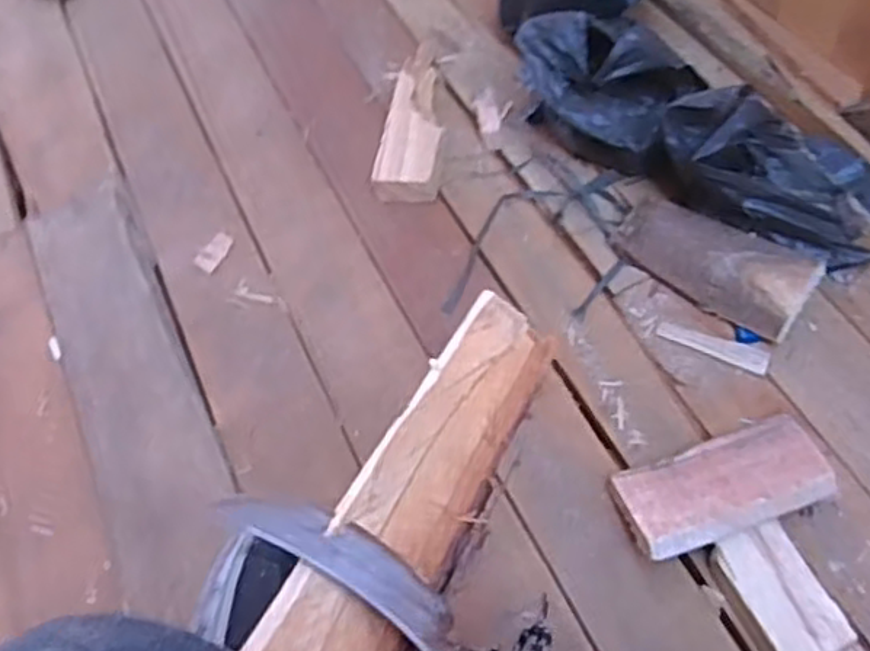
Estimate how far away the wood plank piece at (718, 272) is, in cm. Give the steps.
Opposite edges: (625, 219), (804, 306)
Real span ≈ 17.8 cm
Span in the image = √((804 - 625)² + (306 - 219)²) = 199 px
Focal length ≈ 900 px
Distance = focal length × real span / span in the image = 900 × 17.8 / 199 = 80.5 cm
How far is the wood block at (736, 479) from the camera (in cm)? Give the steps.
Opposite edges: (627, 524), (824, 453)
Real span ≈ 15.4 cm
Span in the image = √((824 - 627)² + (524 - 453)²) = 209 px
Distance = focal length × real span / span in the image = 900 × 15.4 / 209 = 66.3 cm
